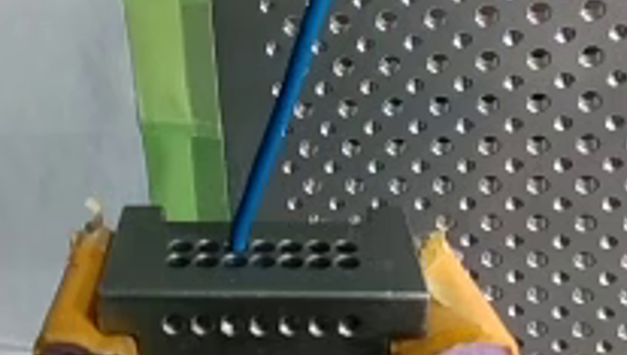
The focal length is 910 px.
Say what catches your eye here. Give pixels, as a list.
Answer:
- grey connector block (265, 271)
- blue cable (316, 4)

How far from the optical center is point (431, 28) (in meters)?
0.38

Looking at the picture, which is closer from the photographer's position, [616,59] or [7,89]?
[616,59]

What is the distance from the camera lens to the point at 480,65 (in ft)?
1.27

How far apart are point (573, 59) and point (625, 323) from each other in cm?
13.8

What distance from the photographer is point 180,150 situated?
0.43 metres

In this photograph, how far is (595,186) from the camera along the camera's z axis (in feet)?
1.34

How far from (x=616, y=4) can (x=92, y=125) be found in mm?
240

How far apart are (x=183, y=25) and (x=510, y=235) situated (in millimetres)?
177

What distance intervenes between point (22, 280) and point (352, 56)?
0.787 ft

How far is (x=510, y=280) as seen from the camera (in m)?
0.44

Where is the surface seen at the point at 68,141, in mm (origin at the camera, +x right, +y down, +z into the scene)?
(-122, -18, 445)

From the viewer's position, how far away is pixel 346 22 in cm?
39.1

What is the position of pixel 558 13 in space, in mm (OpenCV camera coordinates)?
(97, -65, 369)

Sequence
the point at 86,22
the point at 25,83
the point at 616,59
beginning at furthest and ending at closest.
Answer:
the point at 25,83, the point at 86,22, the point at 616,59

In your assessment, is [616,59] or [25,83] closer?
[616,59]

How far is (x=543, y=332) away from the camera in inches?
17.88

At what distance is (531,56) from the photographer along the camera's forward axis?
0.39 meters
